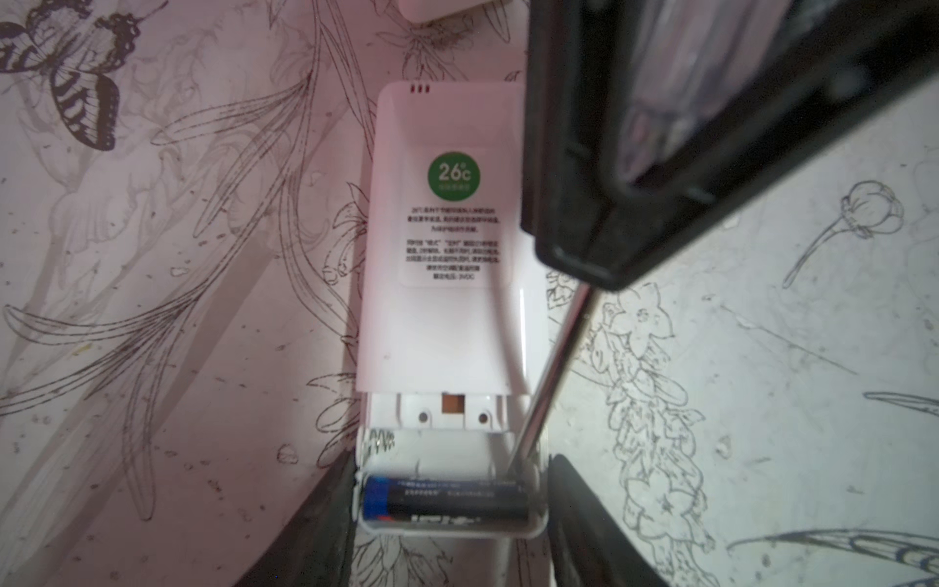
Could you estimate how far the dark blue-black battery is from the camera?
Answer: Approx. 8.5cm
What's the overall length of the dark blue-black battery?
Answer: Approx. 4.3cm
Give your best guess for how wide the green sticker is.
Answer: Approx. 1.6cm
